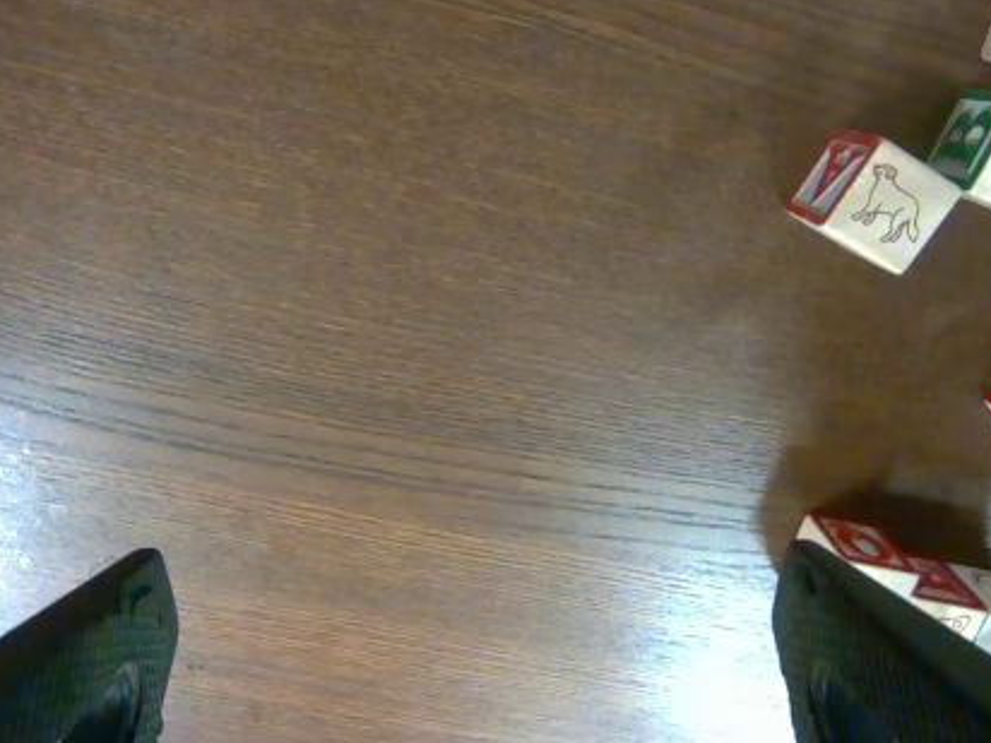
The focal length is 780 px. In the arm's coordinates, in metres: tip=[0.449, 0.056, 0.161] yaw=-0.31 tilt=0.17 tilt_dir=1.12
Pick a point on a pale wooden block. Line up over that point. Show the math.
Pale wooden block: pixel (876, 200)
Going straight down, the gripper lands at: (468, 266)
Error right in the image ≈ 0.116 m
Error up in the image ≈ 0.027 m
Image right, in the arm's axes = (cos(yaw), sin(yaw)) = (cos(-0.31), sin(-0.31)) = (0.952, -0.305)
Image up, in the arm's axes = (-sin(yaw), cos(yaw)) = (0.305, 0.952)
Move = error right × image right + error up × image up = 0.116 × (0.952, -0.305) + 0.027 × (0.305, 0.952) = (0.119, -0.010) m
Target = tip + move = (0.449, 0.056) + (0.119, -0.010) = (0.568, 0.046) m
Length of the move = √(0.119² + (-0.010)²) = 0.119 m
Lined up before moving (within 0.02 m)? 0.119 ≥ 0.02, so no
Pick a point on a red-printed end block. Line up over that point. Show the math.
Red-printed end block: pixel (850, 150)
Going straight down, the gripper lands at: (468, 266)
Error right in the image ≈ 0.113 m
Error up in the image ≈ 0.040 m
Image right, in the arm's axes = (cos(yaw), sin(yaw)) = (cos(-0.31), sin(-0.31)) = (0.952, -0.305)
Image up, in the arm's axes = (-sin(yaw), cos(yaw)) = (0.305, 0.952)
Move = error right × image right + error up × image up = 0.113 × (0.952, -0.305) + 0.040 × (0.305, 0.952) = (0.120, 0.004) m
Target = tip + move = (0.449, 0.056) + (0.120, 0.004) = (0.569, 0.060) m
Length of the move = √(0.120² + 0.004²) = 0.120 m
Lined up before moving (within 0.02 m)? 0.120 ≥ 0.02, so no
